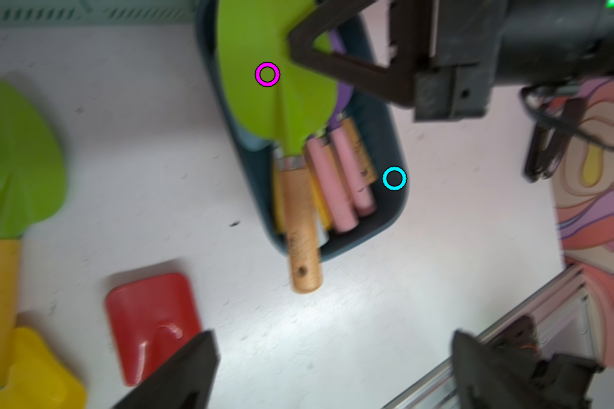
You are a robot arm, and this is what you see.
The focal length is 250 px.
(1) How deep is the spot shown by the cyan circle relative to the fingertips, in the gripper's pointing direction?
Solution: Approx. 207 millimeters
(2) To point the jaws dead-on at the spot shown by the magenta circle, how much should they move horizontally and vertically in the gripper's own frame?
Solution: Left 40 millimeters / up 85 millimeters
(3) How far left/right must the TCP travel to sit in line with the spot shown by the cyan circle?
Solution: Right 72 millimeters
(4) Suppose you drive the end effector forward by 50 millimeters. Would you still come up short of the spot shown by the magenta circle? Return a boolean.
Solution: True
